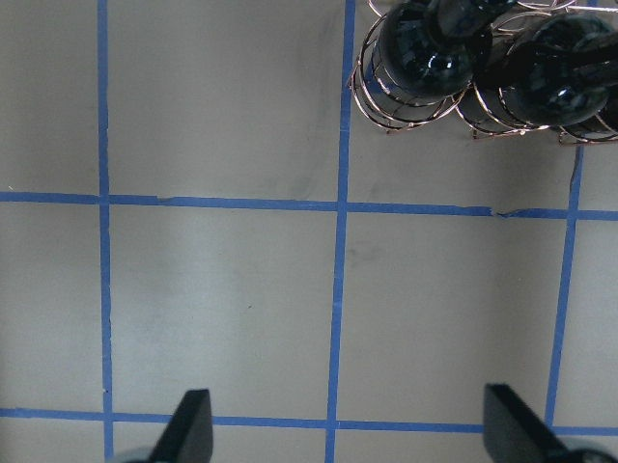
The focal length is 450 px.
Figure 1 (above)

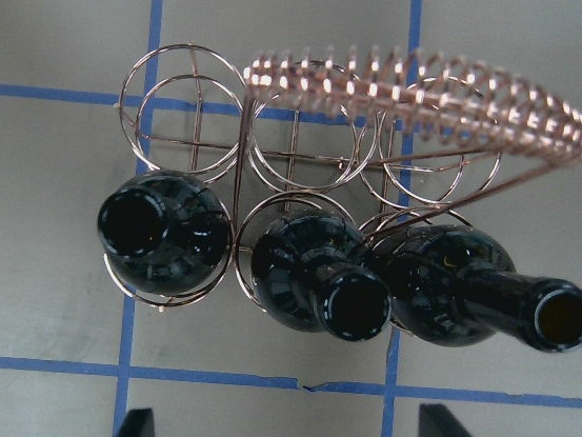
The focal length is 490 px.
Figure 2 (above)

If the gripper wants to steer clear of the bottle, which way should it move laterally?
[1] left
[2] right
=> [2] right
